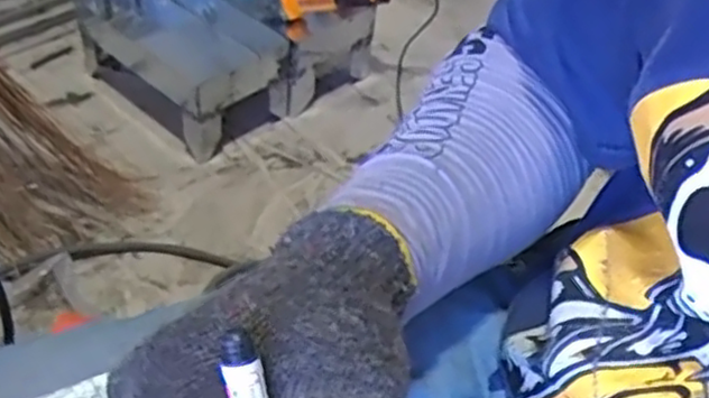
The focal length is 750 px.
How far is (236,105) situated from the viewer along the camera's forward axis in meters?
1.34

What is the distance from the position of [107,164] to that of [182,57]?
1.087 feet

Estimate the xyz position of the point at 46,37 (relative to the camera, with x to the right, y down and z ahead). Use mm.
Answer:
(-648, -339, 1574)

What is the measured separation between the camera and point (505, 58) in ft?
1.28

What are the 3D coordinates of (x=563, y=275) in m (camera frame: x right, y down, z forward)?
(0.093, 0.034, 0.342)

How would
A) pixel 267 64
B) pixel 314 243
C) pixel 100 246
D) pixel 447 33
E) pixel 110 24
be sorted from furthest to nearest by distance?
pixel 447 33
pixel 110 24
pixel 267 64
pixel 100 246
pixel 314 243

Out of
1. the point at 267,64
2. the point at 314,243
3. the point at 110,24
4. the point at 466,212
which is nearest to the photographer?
the point at 314,243

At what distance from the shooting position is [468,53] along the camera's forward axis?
1.309ft

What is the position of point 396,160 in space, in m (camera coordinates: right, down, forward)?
(0.018, -0.017, 0.336)

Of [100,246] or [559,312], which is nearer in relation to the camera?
[559,312]

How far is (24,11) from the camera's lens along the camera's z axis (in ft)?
5.43

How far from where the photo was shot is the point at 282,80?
1.39 m

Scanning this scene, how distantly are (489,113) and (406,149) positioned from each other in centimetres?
4.8

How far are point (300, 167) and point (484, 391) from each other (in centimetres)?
101.6

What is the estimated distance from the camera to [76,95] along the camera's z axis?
144.2 cm

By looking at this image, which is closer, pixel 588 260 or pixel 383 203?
pixel 383 203

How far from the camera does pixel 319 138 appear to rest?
1.42 m

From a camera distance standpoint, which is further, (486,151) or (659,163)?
(486,151)

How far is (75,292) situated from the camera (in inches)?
42.36

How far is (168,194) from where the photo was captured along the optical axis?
1.28m

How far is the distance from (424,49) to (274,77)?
1.399 feet

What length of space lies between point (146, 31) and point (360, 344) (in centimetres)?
141.3

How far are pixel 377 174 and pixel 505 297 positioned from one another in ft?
0.39
